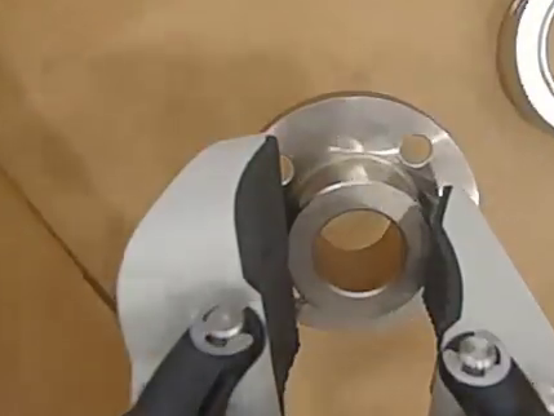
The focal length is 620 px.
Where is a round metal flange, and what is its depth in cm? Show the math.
Location: (363, 155)
Opposite edges: (362, 94), (395, 314)
Apparent size = sqrt((395 - 362)^2 + (314 - 94)^2) = 222 px
Real size ≈ 4.8 cm
Depth = focal length * real size / apparent size = 620 * 4.8 / 222 = 13.4 cm
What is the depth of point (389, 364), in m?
0.186
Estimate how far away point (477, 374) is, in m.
0.089
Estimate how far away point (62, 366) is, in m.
0.152
